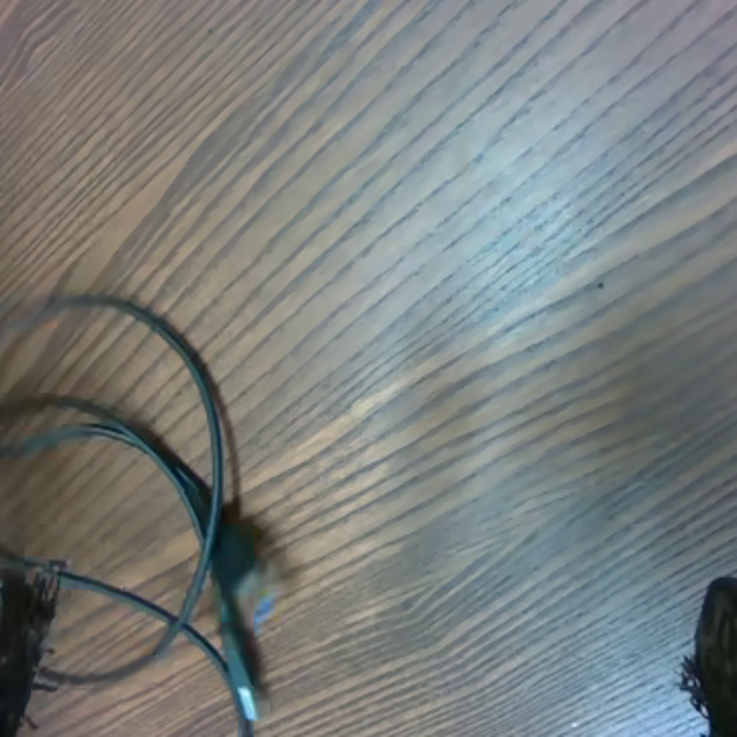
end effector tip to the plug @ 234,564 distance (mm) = 196
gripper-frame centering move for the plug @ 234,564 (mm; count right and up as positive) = -61, -118
